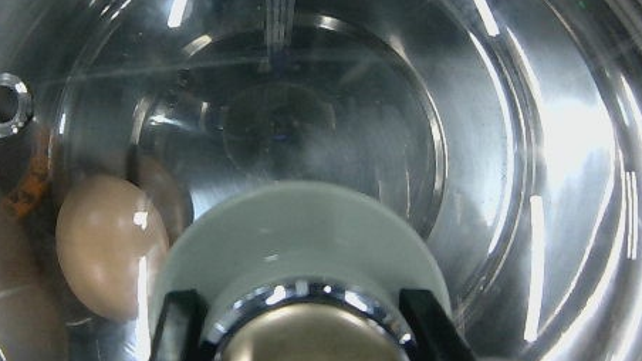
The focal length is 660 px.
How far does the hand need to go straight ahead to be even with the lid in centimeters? about 11.2 cm
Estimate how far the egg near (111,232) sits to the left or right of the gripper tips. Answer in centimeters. 6.4 cm to the left
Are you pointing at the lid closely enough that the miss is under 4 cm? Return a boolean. false
